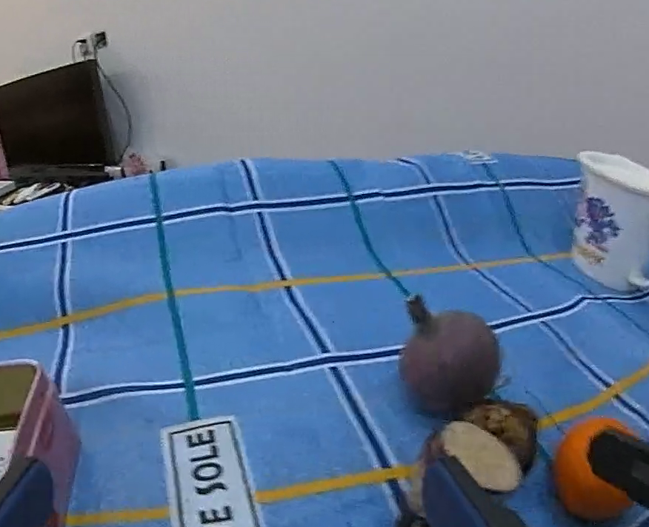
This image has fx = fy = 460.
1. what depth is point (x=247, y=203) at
Roughly 35.5 cm from the viewpoint.
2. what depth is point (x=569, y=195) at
Roughly 42.6 cm from the viewpoint.
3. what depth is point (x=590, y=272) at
Roughly 35.4 cm from the viewpoint.
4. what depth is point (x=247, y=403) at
Roughly 21.8 cm from the viewpoint.
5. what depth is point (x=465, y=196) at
Roughly 39.4 cm from the viewpoint.
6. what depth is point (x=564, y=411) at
Roughly 21.5 cm from the viewpoint.
